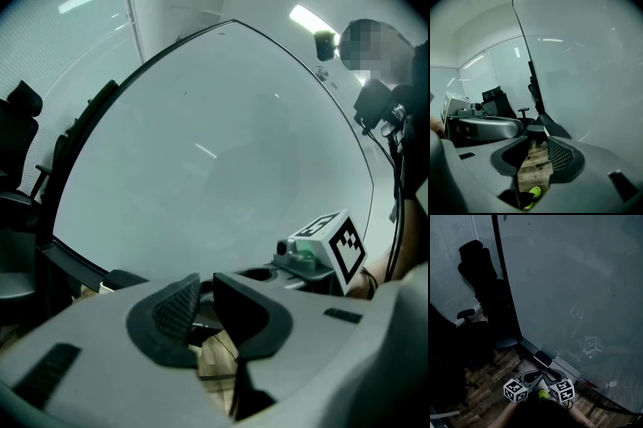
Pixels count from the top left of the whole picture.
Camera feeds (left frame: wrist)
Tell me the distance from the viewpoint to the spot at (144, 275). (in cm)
19 cm.

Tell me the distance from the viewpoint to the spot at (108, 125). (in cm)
14 cm.

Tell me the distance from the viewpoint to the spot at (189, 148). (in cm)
18 cm.

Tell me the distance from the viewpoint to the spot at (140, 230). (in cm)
18 cm.

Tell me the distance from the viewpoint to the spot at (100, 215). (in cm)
16 cm.

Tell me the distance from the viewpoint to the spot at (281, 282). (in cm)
9 cm.

